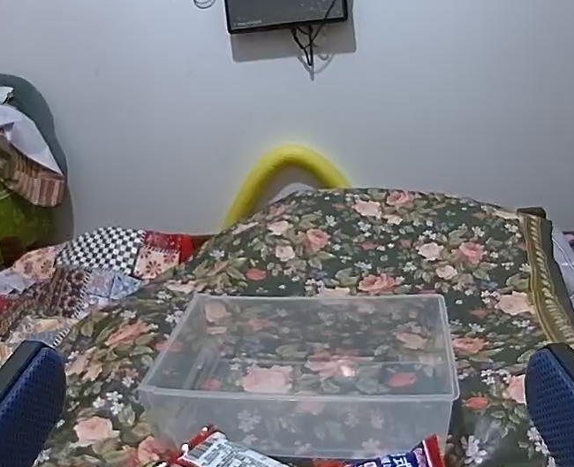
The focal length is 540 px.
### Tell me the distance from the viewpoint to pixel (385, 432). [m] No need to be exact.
Maybe 0.41 metres.

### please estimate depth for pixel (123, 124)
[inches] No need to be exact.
About 75 inches.

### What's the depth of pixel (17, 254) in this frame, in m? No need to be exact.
Estimated at 1.44 metres.

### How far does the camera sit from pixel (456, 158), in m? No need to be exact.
1.77 metres, roughly.

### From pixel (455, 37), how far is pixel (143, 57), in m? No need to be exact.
approx 1.07 metres

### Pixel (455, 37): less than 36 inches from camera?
No.

